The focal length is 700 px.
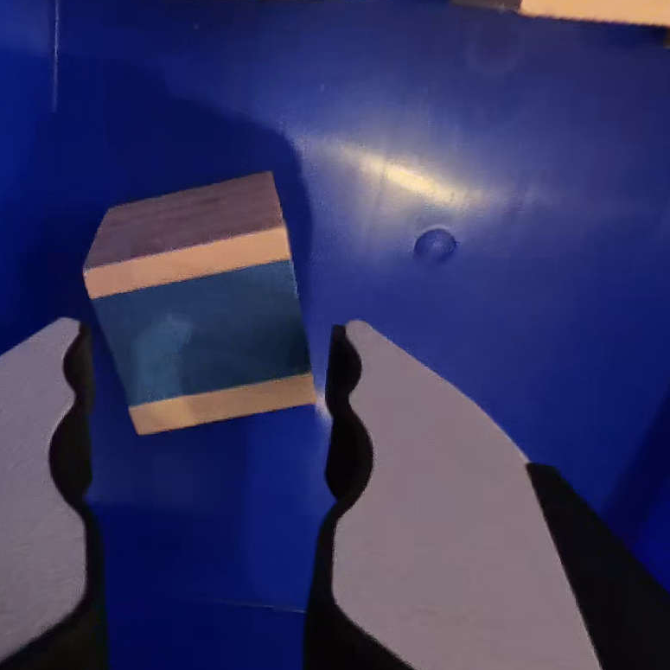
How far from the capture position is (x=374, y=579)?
0.08 meters

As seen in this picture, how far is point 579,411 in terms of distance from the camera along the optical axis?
20.7 cm

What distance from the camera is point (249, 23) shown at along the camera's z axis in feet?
0.48

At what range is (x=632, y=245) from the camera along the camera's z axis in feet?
0.61

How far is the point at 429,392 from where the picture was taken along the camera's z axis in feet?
0.36

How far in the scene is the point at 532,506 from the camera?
9.1cm
